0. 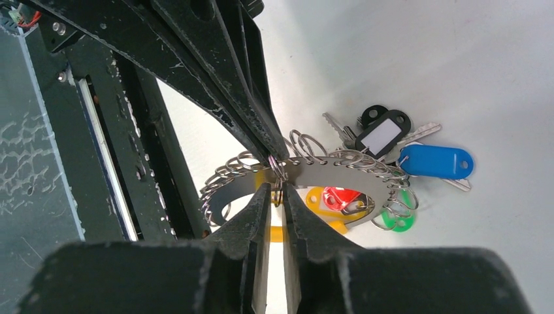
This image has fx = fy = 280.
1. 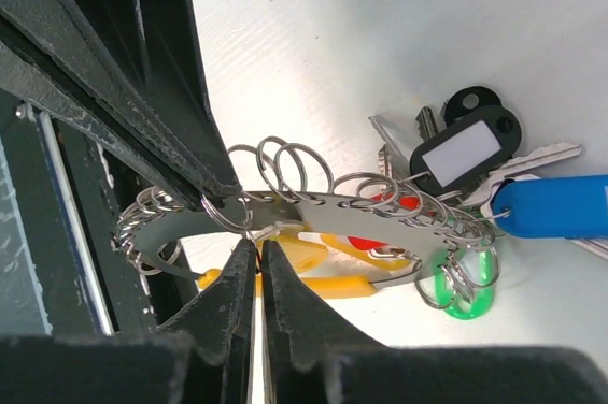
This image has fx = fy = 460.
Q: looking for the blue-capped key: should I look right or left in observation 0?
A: right
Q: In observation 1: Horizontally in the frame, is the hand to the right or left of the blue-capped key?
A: left
